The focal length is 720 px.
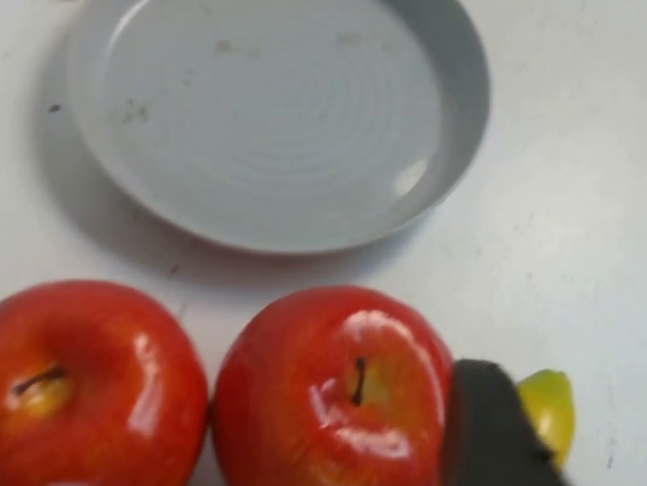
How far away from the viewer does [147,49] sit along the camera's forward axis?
33.0 centimetres

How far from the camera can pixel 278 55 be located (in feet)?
1.11

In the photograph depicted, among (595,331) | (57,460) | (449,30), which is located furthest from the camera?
(449,30)

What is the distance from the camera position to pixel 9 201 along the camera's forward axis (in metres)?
0.29

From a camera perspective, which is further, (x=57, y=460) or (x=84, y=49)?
(x=84, y=49)

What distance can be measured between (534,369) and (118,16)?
24.0cm

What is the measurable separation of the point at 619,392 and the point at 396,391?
132mm

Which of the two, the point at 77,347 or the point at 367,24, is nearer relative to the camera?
the point at 77,347

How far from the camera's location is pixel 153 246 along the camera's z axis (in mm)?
289

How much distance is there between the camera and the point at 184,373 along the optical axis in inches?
8.05

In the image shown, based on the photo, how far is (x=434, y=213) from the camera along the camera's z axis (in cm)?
31.4

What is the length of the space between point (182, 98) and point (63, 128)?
0.171 ft

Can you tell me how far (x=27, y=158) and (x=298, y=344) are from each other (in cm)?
16.4

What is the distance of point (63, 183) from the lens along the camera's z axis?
0.30 metres

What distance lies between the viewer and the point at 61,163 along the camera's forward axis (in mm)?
300

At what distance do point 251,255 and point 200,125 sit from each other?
0.07m

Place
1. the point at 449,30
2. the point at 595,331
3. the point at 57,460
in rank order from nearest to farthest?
the point at 57,460 < the point at 595,331 < the point at 449,30

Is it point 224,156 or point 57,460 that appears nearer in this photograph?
point 57,460

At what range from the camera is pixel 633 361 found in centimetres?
29.5

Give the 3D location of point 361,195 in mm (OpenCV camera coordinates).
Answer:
(16, -20, 310)

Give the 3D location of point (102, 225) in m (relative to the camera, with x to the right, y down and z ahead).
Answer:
(-0.089, -0.007, 0.290)

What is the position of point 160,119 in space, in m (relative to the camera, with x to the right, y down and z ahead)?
(-0.071, -0.053, 0.315)

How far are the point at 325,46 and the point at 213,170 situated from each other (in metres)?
0.09
